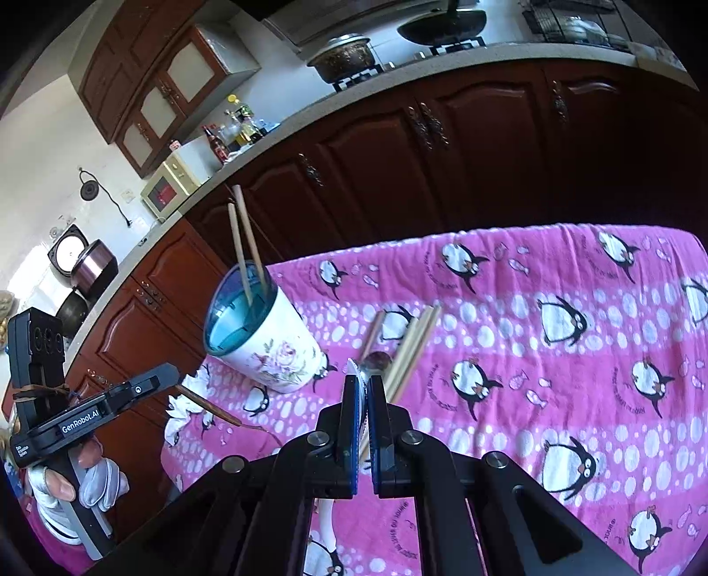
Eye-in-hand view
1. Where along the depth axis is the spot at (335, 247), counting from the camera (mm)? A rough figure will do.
1115
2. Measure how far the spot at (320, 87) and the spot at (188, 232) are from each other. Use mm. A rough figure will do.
993
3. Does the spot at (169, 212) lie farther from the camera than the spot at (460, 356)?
yes
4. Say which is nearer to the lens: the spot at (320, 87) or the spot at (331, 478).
spot at (331, 478)
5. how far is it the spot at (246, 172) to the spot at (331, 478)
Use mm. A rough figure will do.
1100
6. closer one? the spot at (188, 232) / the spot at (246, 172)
spot at (246, 172)
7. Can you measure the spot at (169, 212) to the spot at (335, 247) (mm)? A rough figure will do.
1160
